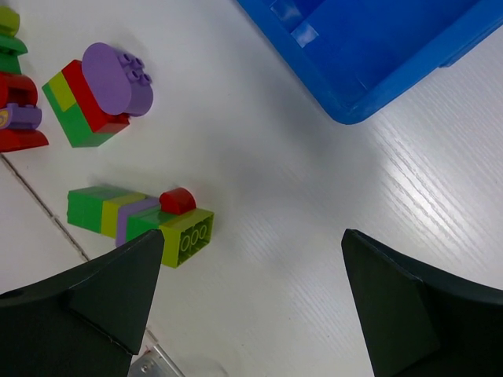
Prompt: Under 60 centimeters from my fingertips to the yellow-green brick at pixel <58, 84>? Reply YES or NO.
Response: YES

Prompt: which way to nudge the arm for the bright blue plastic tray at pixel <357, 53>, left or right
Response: Right.

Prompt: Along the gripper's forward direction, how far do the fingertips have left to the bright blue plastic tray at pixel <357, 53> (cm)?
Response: Approximately 14.9 centimeters.

